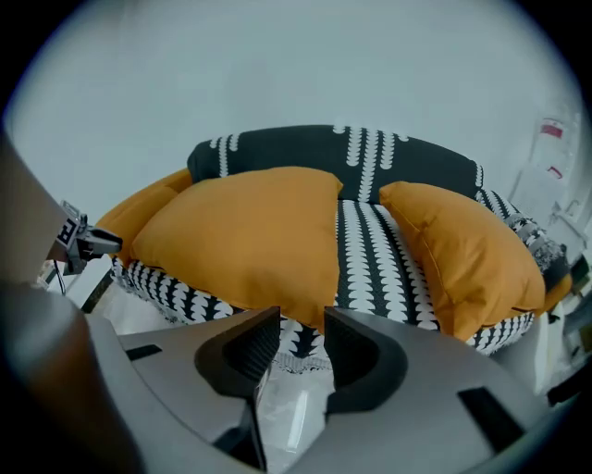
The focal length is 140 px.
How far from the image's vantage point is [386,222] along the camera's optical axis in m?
0.390

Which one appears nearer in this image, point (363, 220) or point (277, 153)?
point (363, 220)

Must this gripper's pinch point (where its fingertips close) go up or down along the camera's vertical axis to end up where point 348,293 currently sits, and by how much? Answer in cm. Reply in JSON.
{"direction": "down", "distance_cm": 4.1}

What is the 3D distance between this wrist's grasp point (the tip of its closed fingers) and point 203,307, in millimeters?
229

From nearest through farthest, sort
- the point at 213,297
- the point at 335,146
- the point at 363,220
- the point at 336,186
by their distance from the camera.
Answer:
the point at 213,297 < the point at 336,186 < the point at 363,220 < the point at 335,146

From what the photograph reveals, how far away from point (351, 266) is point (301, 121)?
0.595m

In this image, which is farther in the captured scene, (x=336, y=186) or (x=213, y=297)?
(x=336, y=186)

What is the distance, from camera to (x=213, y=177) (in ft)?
1.987

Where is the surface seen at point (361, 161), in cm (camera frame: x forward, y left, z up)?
(46.5, -23.4, 29.2)

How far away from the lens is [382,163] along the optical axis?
44.9 cm

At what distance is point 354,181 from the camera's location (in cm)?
50.5

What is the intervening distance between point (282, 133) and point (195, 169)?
49.7cm

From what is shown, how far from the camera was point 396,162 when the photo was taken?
0.434 metres

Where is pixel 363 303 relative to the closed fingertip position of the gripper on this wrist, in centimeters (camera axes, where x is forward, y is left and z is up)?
(9.8, -11.1, -5.3)

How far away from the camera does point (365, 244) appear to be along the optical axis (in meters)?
0.309

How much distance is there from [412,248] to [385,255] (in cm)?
5.9

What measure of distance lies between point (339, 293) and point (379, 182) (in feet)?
1.559

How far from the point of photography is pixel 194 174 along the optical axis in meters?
0.599

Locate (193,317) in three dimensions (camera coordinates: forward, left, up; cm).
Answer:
(21.9, 21.4, -15.9)

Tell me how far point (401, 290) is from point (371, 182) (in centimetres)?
42.8

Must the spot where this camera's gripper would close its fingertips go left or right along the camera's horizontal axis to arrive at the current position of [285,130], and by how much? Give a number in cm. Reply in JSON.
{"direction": "left", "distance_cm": 5.2}

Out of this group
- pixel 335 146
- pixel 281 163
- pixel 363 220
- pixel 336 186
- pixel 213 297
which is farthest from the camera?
pixel 281 163

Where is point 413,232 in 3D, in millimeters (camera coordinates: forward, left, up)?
(220, -213, 10)

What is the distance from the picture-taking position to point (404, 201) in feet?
0.831

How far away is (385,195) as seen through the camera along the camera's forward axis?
0.325 meters

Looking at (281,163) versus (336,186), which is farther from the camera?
(281,163)

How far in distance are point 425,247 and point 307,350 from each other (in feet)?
0.815
